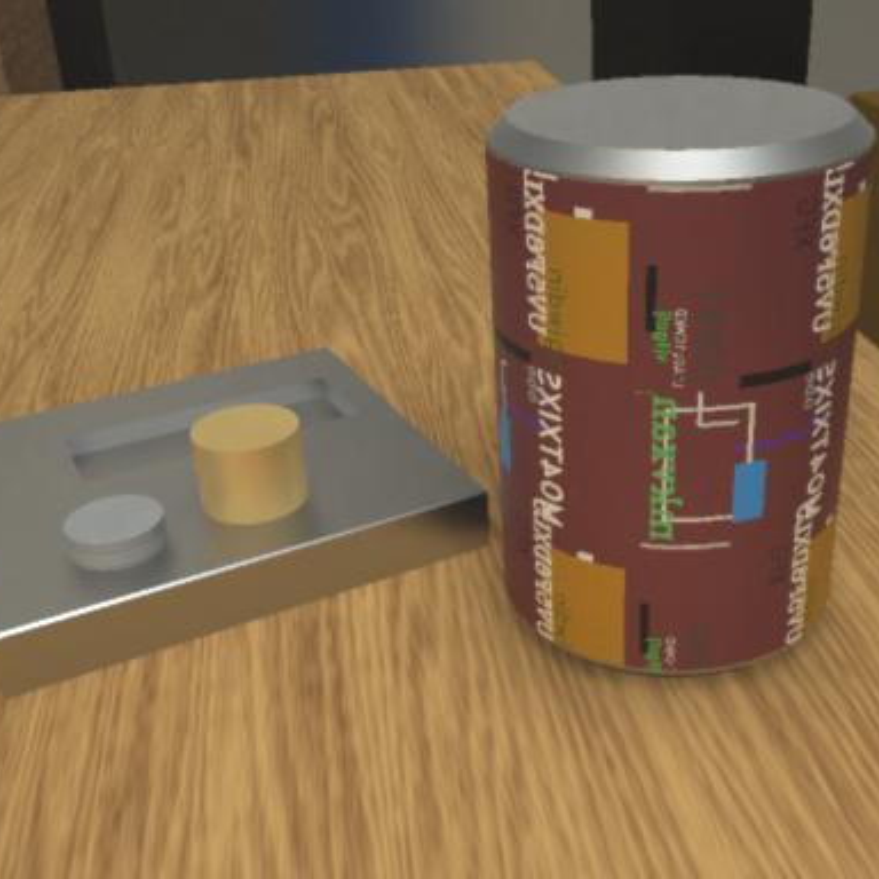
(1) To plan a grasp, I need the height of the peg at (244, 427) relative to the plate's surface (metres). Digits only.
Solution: 0.019
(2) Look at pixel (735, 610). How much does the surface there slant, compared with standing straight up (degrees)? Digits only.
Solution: 0
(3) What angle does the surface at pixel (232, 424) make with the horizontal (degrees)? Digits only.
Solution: 0
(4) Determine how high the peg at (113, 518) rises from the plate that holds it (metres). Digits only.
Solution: 0.007
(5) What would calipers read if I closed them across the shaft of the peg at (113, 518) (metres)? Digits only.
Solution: 0.022
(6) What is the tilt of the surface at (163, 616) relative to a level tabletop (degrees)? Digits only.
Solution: 90
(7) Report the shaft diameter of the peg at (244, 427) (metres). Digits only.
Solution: 0.025
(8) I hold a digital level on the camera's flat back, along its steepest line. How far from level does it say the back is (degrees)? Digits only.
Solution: 63
